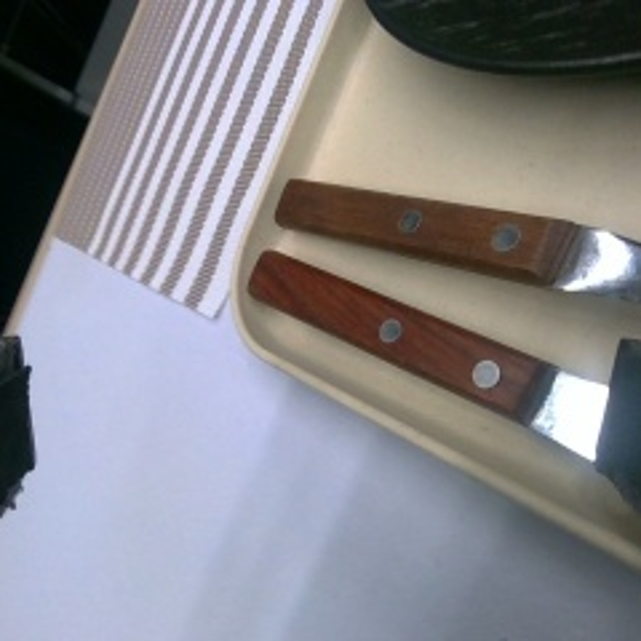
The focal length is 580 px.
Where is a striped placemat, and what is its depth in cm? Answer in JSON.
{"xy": [193, 116], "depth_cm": 28.2}
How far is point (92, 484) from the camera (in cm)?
25.6
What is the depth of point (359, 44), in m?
0.192
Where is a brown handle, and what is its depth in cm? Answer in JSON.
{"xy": [487, 241], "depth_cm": 12.0}
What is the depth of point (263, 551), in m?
0.168
